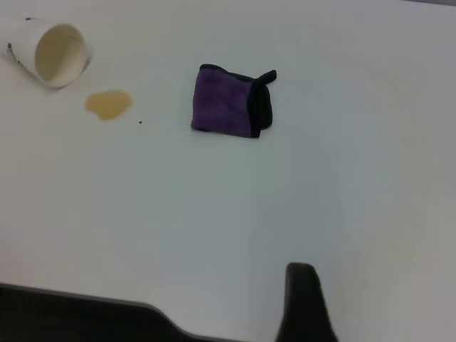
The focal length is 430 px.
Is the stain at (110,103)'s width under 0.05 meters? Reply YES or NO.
NO.
